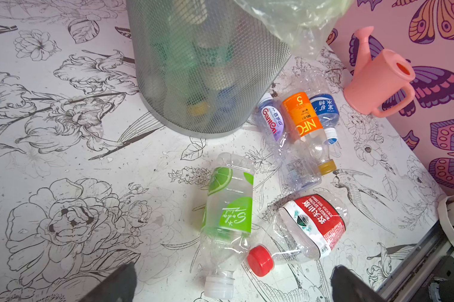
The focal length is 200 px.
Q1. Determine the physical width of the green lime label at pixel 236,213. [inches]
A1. 1.4 in

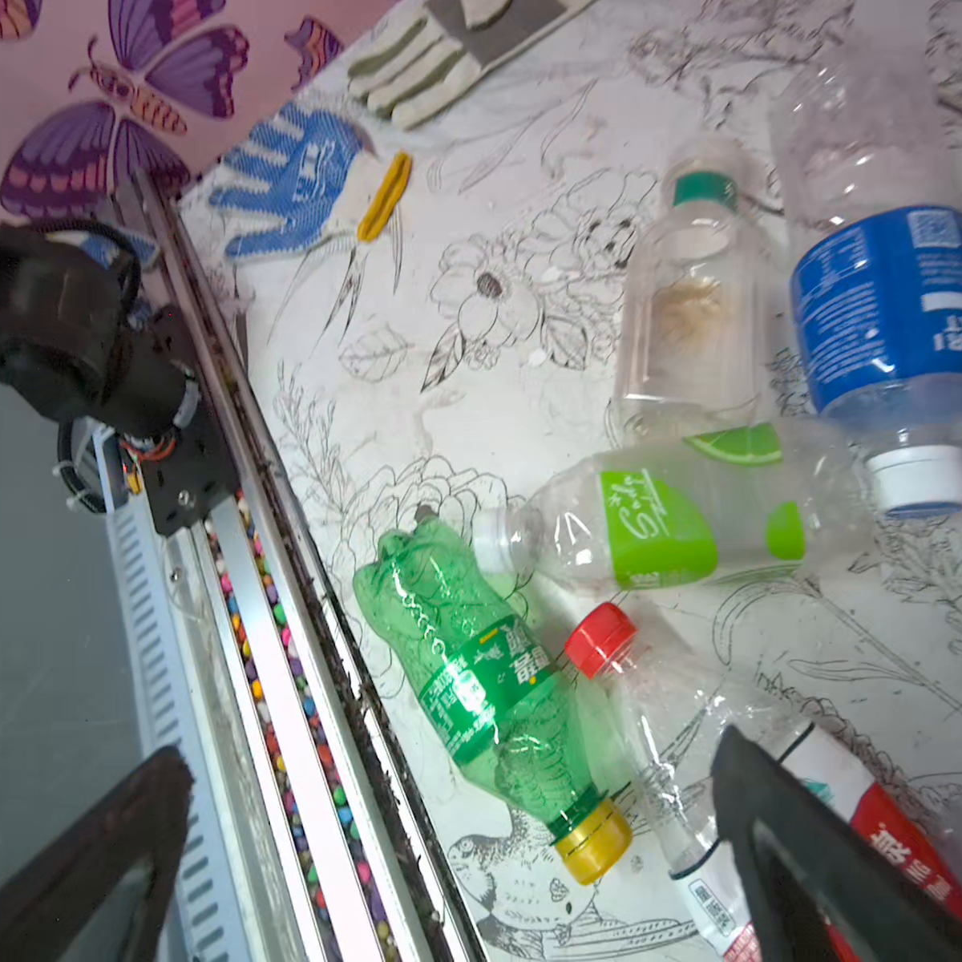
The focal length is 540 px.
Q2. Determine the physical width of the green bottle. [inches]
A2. 2.2 in

